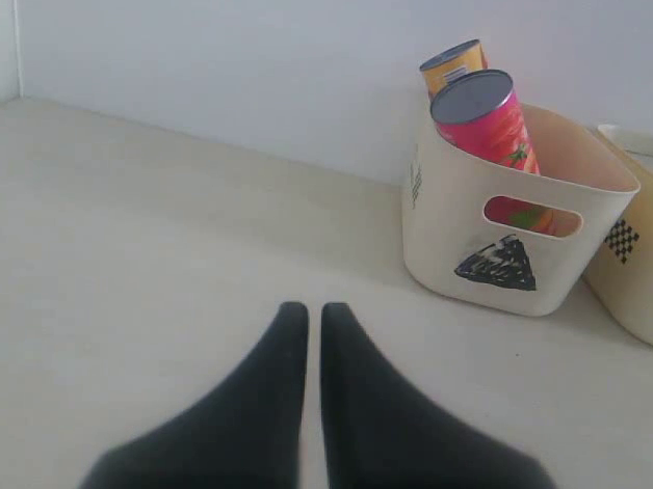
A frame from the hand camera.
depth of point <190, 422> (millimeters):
68
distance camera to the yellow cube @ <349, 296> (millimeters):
Not visible.
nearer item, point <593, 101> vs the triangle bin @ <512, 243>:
triangle bin @ <512, 243>
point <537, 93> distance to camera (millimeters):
576
